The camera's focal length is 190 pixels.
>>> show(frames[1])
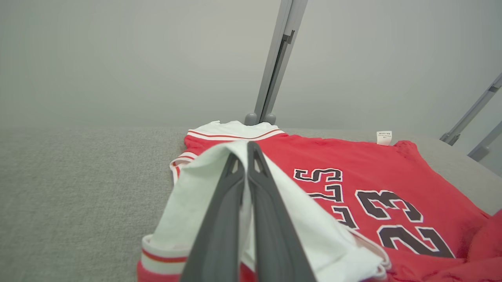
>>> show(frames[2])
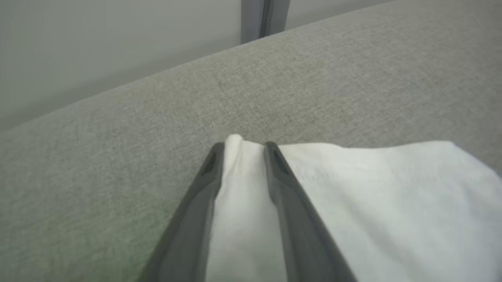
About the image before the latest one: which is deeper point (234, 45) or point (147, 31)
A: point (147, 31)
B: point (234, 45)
B
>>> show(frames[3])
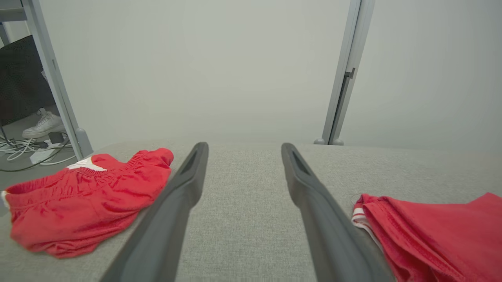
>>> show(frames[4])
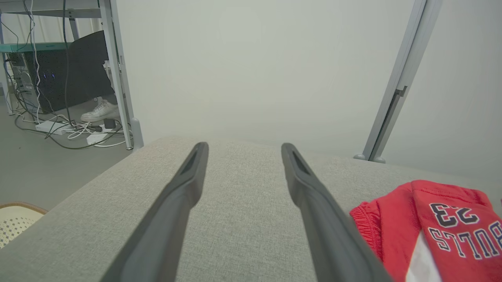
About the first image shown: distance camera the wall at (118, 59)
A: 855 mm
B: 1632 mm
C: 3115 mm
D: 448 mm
D
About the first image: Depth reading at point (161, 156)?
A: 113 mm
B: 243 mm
B
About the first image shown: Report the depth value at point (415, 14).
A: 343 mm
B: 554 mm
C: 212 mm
B
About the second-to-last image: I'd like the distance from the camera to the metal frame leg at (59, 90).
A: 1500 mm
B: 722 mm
B
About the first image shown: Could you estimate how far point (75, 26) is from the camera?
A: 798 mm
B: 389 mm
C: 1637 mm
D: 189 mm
B
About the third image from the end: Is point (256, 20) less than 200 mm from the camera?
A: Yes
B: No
B
